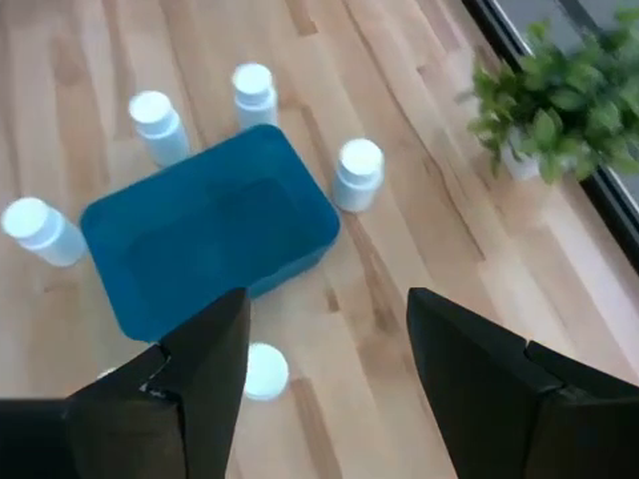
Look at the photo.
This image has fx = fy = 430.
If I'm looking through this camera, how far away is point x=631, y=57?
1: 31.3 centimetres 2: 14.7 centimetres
1
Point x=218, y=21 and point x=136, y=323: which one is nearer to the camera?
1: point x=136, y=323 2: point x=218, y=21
1
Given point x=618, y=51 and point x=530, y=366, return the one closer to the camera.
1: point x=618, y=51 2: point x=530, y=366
2
